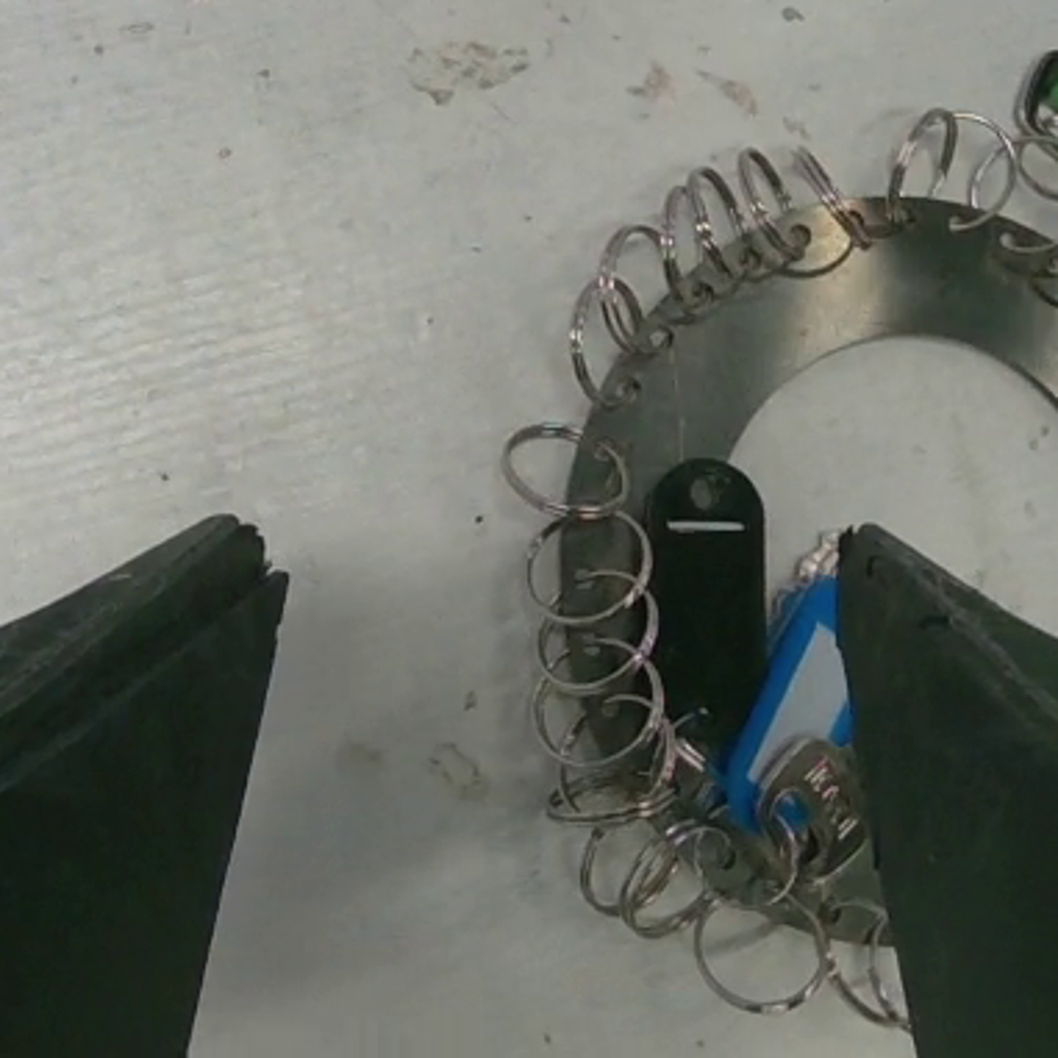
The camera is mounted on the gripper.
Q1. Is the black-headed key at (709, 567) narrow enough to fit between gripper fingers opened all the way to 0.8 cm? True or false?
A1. false

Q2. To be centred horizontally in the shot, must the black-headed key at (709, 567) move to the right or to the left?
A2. left

